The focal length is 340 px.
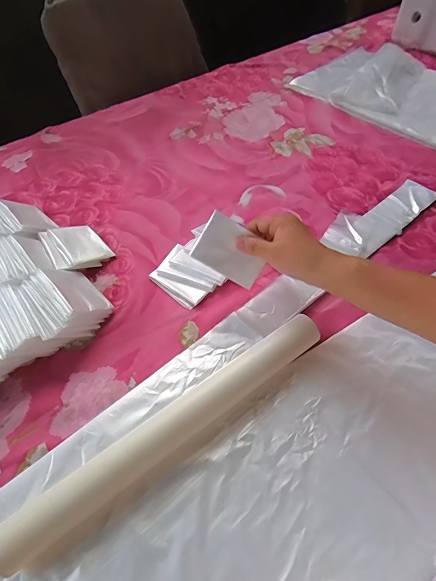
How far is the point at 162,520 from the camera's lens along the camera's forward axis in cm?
31.5

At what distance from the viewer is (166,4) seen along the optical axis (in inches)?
35.13

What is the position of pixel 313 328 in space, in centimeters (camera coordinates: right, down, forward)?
(11.3, 4.5, 40.3)

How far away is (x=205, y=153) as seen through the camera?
0.66m

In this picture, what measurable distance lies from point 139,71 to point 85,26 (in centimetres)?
16.5

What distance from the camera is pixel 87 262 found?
0.48 m

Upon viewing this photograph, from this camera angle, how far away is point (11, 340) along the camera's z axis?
37.3 cm

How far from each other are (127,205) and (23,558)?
468 mm

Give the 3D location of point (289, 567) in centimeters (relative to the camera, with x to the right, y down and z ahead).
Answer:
(6.2, 23.9, 29.5)

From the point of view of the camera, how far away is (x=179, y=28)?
0.94 m

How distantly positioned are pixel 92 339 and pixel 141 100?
0.59 metres

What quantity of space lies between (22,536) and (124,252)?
1.148 feet

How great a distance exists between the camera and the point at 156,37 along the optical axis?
922 millimetres

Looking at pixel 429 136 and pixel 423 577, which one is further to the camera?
pixel 429 136

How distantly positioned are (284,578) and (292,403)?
0.494ft

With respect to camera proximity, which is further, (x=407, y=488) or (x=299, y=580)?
(x=407, y=488)

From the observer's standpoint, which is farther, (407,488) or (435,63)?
(435,63)

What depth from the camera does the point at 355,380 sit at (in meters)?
0.39

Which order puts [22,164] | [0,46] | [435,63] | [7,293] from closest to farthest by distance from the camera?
[7,293] < [22,164] < [435,63] < [0,46]

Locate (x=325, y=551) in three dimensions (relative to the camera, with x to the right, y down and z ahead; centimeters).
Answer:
(9.6, 23.2, 30.3)

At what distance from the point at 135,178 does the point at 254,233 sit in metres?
0.32

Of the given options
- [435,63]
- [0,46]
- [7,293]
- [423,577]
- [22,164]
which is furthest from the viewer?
[0,46]

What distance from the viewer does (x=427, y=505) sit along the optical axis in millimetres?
322
